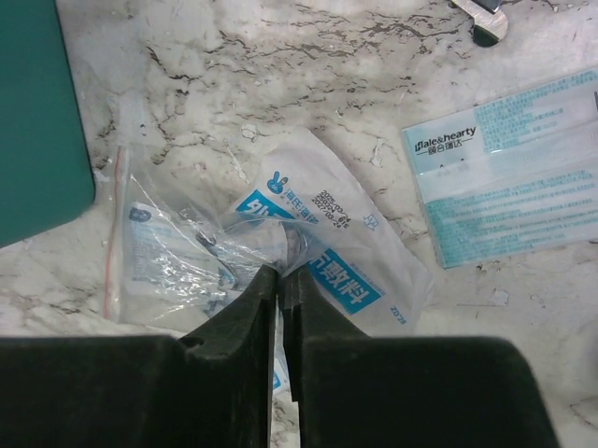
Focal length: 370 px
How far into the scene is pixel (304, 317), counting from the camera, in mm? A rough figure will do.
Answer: about 89 millimeters
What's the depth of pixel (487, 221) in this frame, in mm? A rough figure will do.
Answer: about 141 millimeters
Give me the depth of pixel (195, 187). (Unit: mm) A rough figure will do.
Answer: about 187 millimeters
